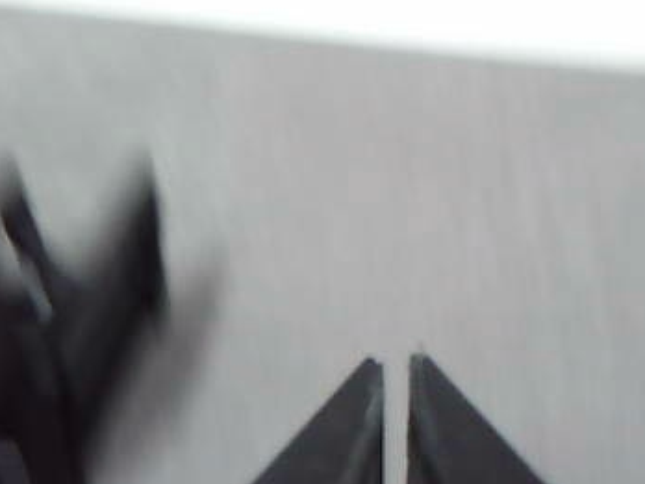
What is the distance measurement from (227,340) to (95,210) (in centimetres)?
13.0

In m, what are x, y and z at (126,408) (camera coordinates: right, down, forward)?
(-0.077, 0.066, 0.345)

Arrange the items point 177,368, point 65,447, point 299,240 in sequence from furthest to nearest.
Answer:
point 299,240
point 177,368
point 65,447

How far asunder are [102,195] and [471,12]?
14.78 inches

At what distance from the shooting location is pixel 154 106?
0.571 metres

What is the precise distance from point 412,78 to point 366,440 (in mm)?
570

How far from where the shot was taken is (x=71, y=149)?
516mm

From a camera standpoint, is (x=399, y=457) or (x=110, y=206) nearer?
(x=399, y=457)

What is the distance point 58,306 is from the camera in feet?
1.181

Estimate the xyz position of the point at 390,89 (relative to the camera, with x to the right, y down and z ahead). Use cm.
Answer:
(5.0, -11.4, 61.8)

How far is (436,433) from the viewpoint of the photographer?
97 mm

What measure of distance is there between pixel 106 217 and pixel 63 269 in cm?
9.3

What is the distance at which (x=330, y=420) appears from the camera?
0.102 meters

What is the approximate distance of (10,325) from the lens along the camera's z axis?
0.354 m

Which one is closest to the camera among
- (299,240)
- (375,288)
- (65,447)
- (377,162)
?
(65,447)

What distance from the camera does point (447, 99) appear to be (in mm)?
612

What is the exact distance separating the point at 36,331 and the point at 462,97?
0.376m

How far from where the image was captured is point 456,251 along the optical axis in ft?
1.472

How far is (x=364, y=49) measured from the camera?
0.686 metres

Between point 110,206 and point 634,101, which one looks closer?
point 110,206

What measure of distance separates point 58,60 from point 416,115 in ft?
0.871

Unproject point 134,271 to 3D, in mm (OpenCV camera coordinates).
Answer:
(-74, 11, 340)

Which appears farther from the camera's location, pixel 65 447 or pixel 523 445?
pixel 523 445
